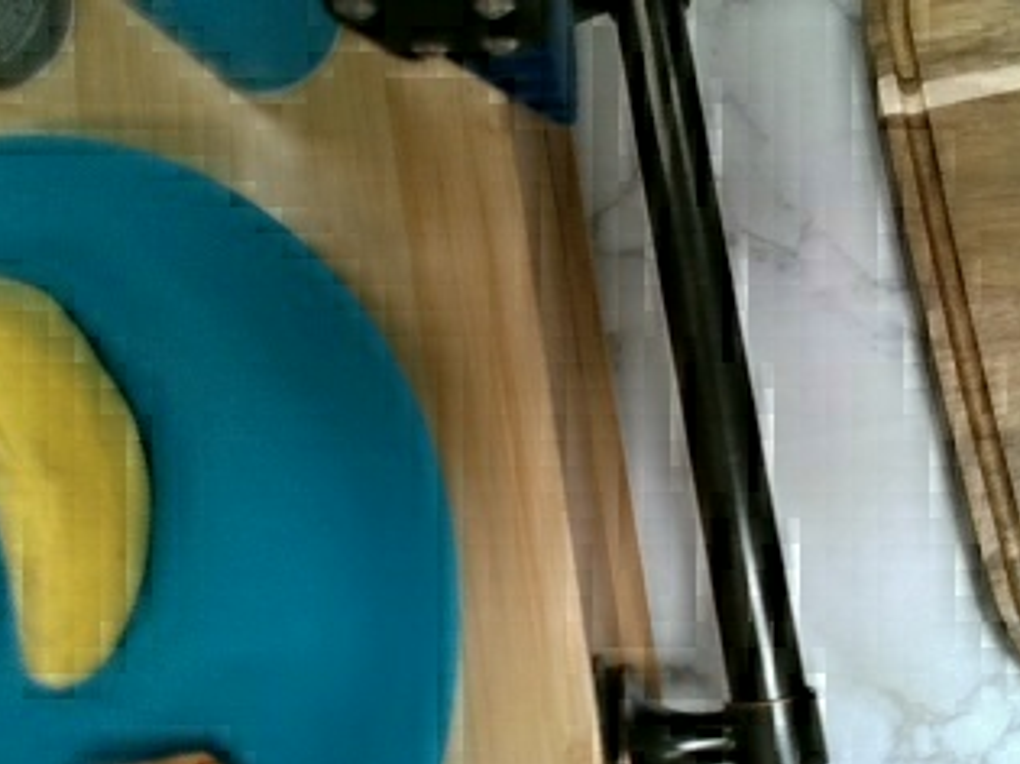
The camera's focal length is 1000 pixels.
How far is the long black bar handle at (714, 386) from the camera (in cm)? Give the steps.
True span: about 2.0 cm
Edge pixels: (680, 392), (750, 381)
Apparent span = sqrt((750 - 680)^2 + (392 - 381)^2) = 71 px
Distance = focal length * true span / apparent span = 1000 * 2.0 / 71 = 28.2 cm
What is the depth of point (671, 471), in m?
0.366
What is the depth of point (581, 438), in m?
0.303
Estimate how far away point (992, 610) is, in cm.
34.4
